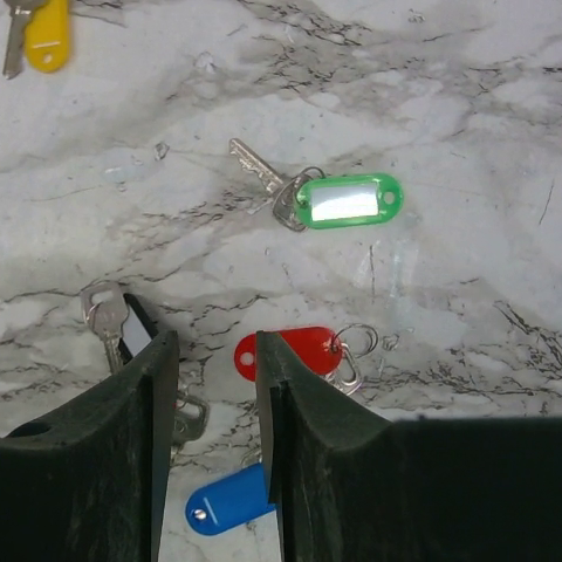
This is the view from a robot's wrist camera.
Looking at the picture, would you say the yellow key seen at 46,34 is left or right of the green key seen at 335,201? Left
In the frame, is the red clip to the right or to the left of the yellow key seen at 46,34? Right
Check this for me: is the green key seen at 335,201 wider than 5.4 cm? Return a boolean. False
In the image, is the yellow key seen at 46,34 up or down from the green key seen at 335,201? Up
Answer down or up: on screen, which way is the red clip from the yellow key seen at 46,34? Down
